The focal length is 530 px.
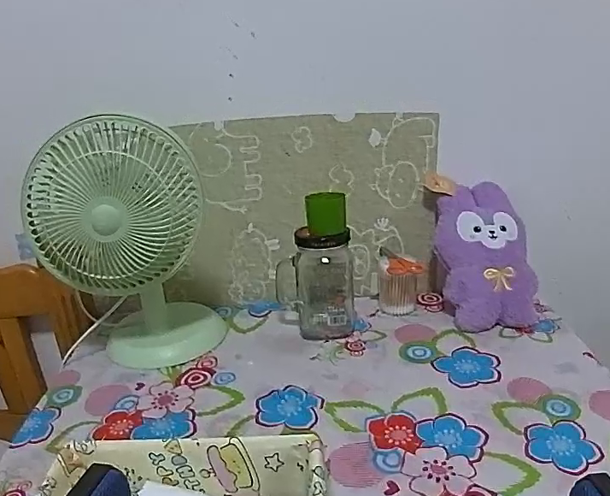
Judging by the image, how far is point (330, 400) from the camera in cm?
55.1

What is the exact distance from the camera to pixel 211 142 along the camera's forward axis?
2.475ft

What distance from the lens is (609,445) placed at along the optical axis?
0.42m

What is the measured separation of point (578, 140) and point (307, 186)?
1.432ft

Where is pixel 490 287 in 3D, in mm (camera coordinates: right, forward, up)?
(246, 667, -50)

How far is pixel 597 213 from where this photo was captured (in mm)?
784

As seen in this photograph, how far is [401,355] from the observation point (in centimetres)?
63.1

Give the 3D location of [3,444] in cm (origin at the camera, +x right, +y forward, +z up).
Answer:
(-43.1, 61.5, -25.8)

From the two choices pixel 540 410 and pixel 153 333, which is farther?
pixel 153 333

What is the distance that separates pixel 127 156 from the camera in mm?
531

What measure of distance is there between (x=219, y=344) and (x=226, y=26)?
44.6 centimetres

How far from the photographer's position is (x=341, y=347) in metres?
0.66

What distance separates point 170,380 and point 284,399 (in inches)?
6.07

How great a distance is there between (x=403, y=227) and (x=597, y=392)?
385 mm

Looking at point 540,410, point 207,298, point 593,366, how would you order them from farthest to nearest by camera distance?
1. point 207,298
2. point 593,366
3. point 540,410

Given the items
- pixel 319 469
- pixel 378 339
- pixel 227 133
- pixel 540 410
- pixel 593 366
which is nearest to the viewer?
pixel 319 469

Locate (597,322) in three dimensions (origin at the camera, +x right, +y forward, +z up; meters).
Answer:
(0.529, 0.842, -0.124)

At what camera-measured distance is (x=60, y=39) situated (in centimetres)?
69.5

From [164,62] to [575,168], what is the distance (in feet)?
2.13

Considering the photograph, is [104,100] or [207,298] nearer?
[104,100]

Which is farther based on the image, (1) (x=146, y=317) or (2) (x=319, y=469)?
(1) (x=146, y=317)

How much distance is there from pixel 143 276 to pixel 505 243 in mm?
474

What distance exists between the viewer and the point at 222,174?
2.520ft
